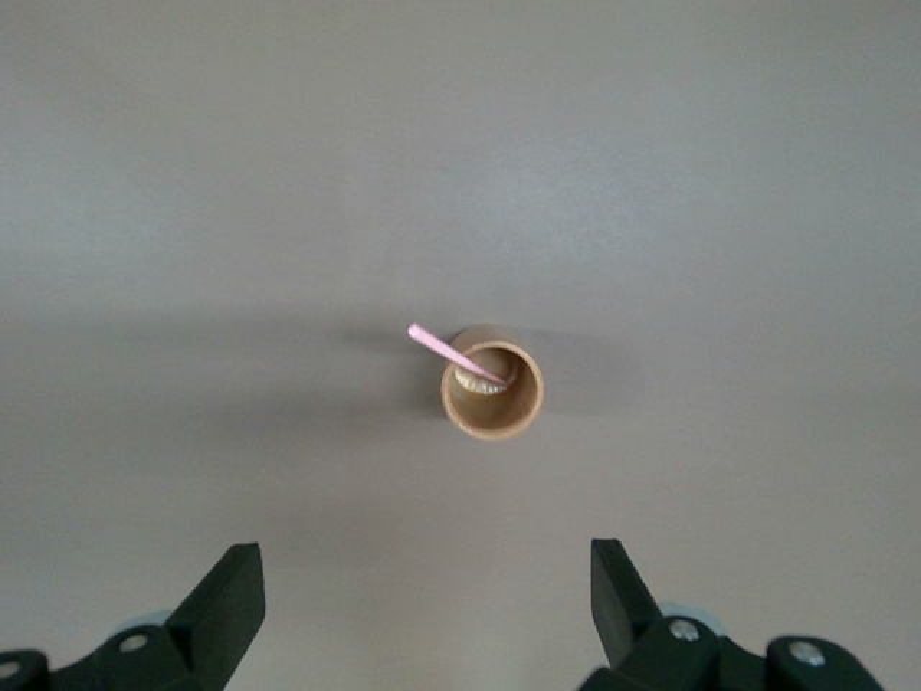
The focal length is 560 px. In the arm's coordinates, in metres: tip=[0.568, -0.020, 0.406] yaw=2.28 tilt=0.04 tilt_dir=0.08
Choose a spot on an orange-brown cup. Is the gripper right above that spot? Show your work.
Orange-brown cup: pixel (492, 390)
Where the gripper would land: (455, 370)
Error right in the picture ≈ 0.034 m
Error up in the picture ≈ -0.042 m
Picture right, in the arm's axes = (cos(yaw), sin(yaw)) = (cos(2.28), sin(2.28)) = (-0.651, 0.759)
Picture up, in the arm's axes = (-sin(yaw), cos(yaw)) = (-0.759, -0.651)
Move = error right × picture right + error up × picture up = 0.034 × (-0.651, 0.759) + (-0.042) × (-0.759, -0.651) = (0.010, 0.053) m
Target = tip + move = (0.568, -0.020) + (0.010, 0.053) = (0.578, 0.033) m
Length of the move = √(0.010² + 0.053²) = 0.054 m
Lined up (within 0.02 m)? 0.054 ≥ 0.02, so no
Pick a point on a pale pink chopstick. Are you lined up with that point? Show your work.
Pale pink chopstick: pixel (454, 353)
Where the gripper would land: (455, 370)
Error right in the picture ≈ -0.001 m
Error up in the picture ≈ 0.016 m
Picture right, in the arm's axes = (cos(yaw), sin(yaw)) = (cos(2.28), sin(2.28)) = (-0.651, 0.759)
Picture up, in the arm's axes = (-sin(yaw), cos(yaw)) = (-0.759, -0.651)
Move = error right × picture right + error up × picture up = -0.001 × (-0.651, 0.759) + 0.016 × (-0.759, -0.651) = (-0.011, -0.011) m
Target = tip + move = (0.568, -0.020) + (-0.011, -0.011) = (0.557, -0.031) m
Length of the move = √((-0.011)² + (-0.011)²) = 0.016 m
Lined up (within 0.02 m)? 0.016 < 0.02, so yes
